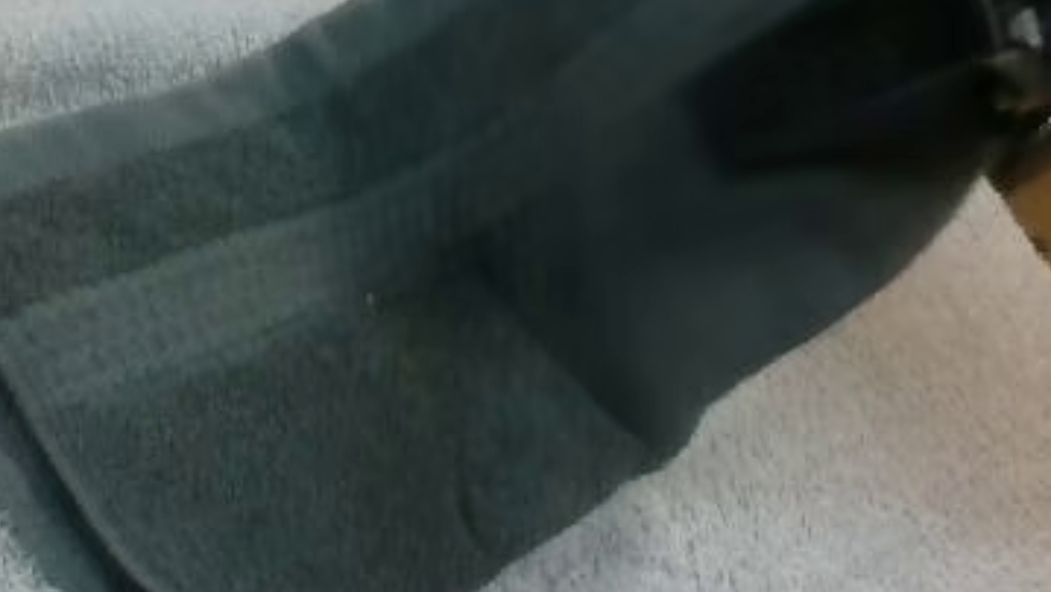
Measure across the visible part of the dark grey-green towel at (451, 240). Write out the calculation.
True span: about 13.7 cm
Opposite edges: (334, 12), (591, 509)
Span in the image = sqrt((591 - 334)^2 + (509 - 12)^2) = 560 px
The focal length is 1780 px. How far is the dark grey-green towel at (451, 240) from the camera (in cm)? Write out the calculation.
Distance = focal length * true span / span in the image = 1780 * 13.7 / 560 = 43.5 cm
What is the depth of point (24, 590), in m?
0.365
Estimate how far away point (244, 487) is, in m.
0.388
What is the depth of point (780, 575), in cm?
49.7
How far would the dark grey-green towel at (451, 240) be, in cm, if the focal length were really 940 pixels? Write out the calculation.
Distance = focal length * true span / span in the image = 940 * 13.7 / 560 = 23.0 cm
